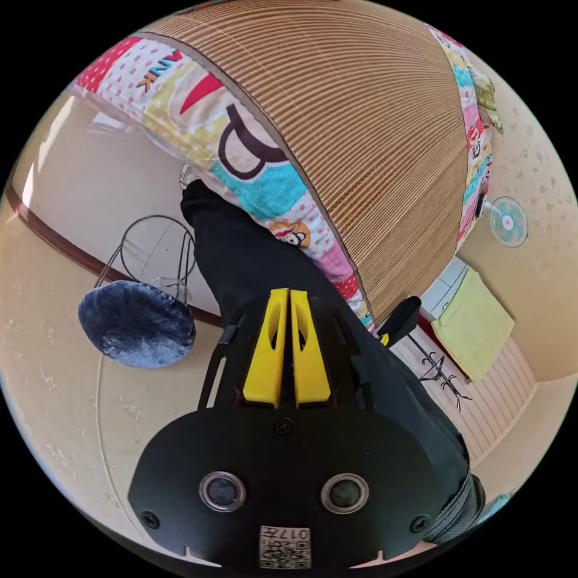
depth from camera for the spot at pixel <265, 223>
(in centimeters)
Close to 29.8 centimeters.

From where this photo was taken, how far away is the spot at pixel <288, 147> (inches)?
I'd say 8.2 inches.

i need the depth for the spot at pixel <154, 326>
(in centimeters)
Roughly 43.5 centimeters.

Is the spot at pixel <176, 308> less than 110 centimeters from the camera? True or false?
True.

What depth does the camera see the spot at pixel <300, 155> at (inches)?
8.8 inches.

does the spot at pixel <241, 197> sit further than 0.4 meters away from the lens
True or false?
False.

